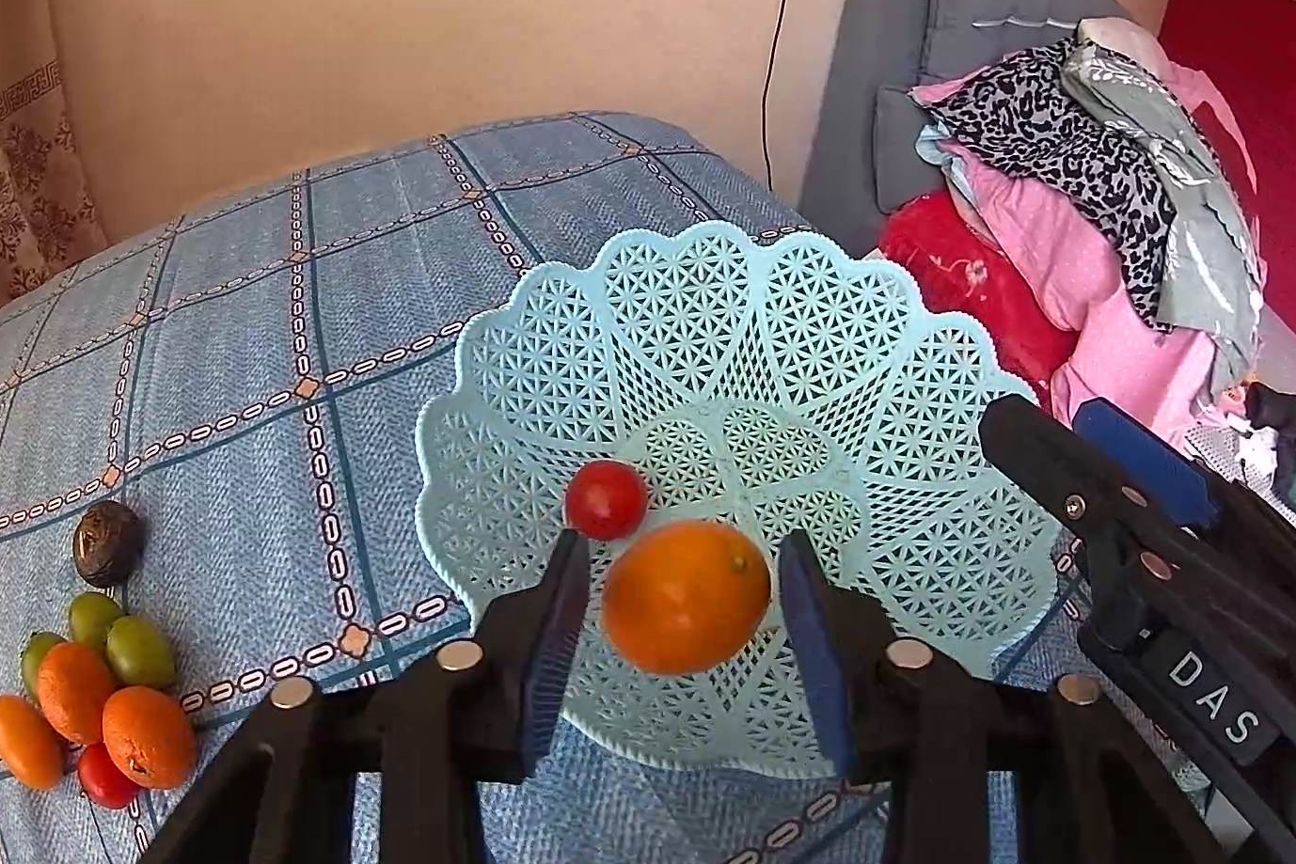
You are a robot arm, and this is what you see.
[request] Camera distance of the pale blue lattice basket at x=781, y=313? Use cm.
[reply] It's 25.8 centimetres away.
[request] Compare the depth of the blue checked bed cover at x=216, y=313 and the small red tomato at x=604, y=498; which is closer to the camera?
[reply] It looks like the small red tomato is nearer.
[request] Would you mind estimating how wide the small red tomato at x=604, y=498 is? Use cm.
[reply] Probably around 2.9 centimetres.
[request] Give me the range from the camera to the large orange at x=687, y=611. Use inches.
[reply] Maybe 4.3 inches.
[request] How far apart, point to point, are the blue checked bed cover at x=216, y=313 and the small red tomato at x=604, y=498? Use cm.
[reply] Around 27.2 centimetres, point to point.
